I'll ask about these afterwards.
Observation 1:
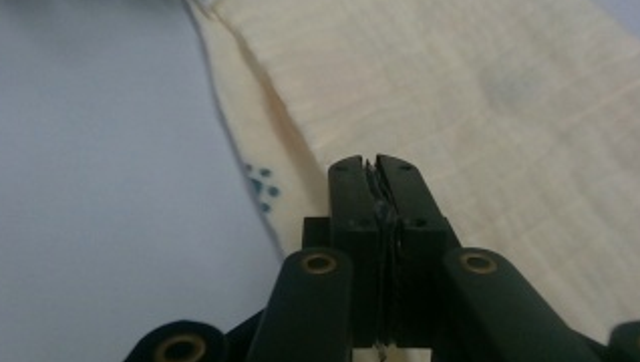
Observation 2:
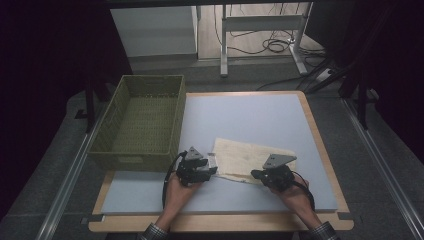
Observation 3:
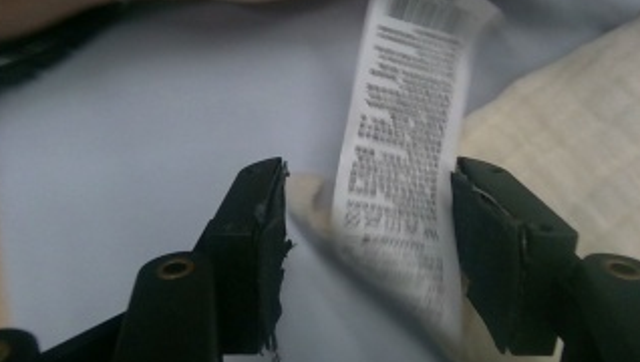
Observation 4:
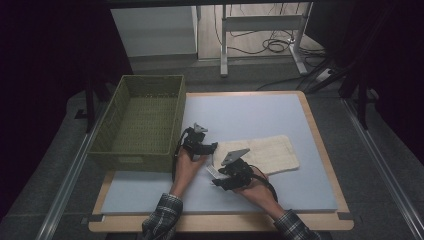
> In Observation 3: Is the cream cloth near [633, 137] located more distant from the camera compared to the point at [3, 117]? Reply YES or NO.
NO
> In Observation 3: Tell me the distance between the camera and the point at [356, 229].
116 mm
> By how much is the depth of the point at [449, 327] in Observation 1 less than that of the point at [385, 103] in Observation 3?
56 mm
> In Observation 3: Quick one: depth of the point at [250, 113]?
145 mm
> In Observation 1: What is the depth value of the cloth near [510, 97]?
157 mm
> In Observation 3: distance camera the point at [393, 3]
128 mm
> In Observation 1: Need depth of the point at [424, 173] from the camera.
142 mm
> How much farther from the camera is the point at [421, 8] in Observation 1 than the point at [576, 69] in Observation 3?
51 mm
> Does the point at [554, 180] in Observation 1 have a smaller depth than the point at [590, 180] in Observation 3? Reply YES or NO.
NO
